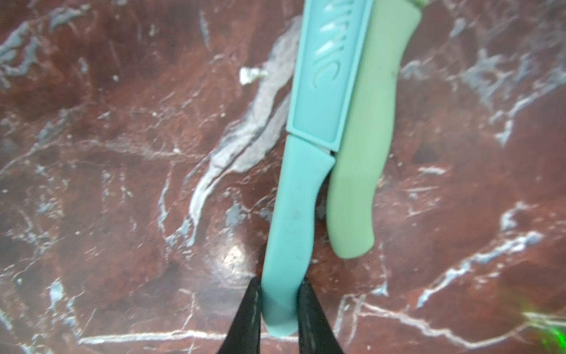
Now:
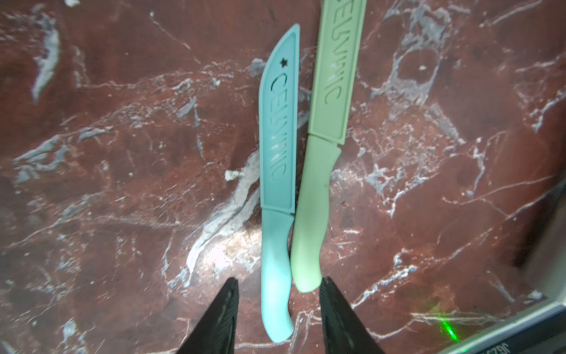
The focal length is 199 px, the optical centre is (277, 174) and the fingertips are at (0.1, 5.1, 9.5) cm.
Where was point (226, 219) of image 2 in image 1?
[242, 147]
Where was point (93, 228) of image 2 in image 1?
[74, 158]
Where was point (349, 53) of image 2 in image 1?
out of view
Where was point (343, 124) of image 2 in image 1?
out of view
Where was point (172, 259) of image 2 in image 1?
[171, 205]
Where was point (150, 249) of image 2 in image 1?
[143, 189]
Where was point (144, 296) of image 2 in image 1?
[139, 256]
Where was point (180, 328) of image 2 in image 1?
[183, 303]
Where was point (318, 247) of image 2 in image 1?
[370, 192]
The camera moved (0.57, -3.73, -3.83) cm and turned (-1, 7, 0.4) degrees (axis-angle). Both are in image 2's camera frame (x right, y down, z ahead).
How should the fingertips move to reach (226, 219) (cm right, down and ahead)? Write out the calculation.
Same point in image 1: (242, 147)
Lens distortion: small
Without the rotation = (242, 147) rotated by (1, -7, -0.4) degrees = (216, 143)
Disparity in y = 143 - 219 = -76 px
Pixels from centre = 143 - 174 = -31 px
Depth = (focal length * move down - pixels from centre * move ahead) / disparity = (199 * (-3.73) - (-31) * (-3.83)) / (-76) = (-742.27 - 118.73) / (-76) = -861 / (-76) = 11.3 cm
Right of the camera: about -2.9 cm
Down from the camera: about 2.4 cm
From the fingertips = (right, down, depth) - fingertips = (-2.9, 2.4, 11.3) - (0.1, 5.1, 9.5) = (-3.0, -2.7, 1.8) cm
Between the fingers? no
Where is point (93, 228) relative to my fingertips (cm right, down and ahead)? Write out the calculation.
Same point in image 1: (74, 158)
Lens distortion: small
Without the rotation = (74, 158) rotated by (1, -7, -0.4) degrees = (16, 154)
Disparity in x = 16 - 93 = -77 px
Pixels from centre = 16 - 277 = -261 px
Depth = (focal length * move right - pixels from centre * move ahead) / disparity = (199 * 0.57 - (-261) * (-3.83)) / (-77) = (113.43 - 999.63) / (-77) = -886.2 / (-77) = 11.5 cm
Right of the camera = (x - centre x) * depth / focal length = (93 - 277) * 11.5 / 199 = -10.6 cm
Down from the camera = (y - centre y) * depth / focal length = (228 - 174) * 11.5 / 199 = 3.1 cm
From the fingertips = (right, down, depth) - fingertips = (-10.6, 3.1, 11.5) - (0.1, 5.1, 9.5) = (-10.7, -2.0, 2.0) cm
Between the fingers? no
